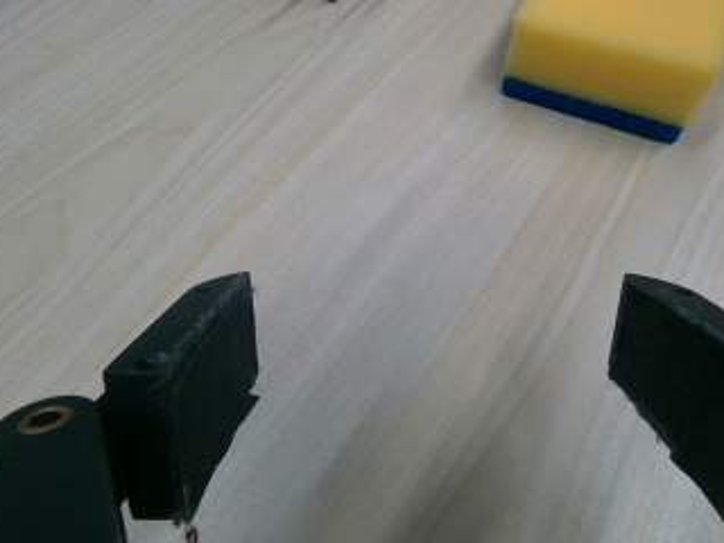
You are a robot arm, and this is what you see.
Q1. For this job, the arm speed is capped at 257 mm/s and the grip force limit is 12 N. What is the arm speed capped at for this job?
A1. The arm speed is capped at 257 mm/s.

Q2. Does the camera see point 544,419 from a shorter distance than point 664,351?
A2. Nope

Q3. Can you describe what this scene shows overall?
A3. A pale wood-grain surface is seen from above, with the dark jaws of an open gripper at the lower left and right. A yellow sponge with a blue layer underneath sits in the upper right corner. Nothing is between the jaws.

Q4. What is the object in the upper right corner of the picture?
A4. A sponge

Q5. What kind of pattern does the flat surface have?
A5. Streaky wood grain

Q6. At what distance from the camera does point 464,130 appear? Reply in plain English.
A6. Its depth is about 18.8 cm.

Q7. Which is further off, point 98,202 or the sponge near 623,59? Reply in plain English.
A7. Probably point 98,202.

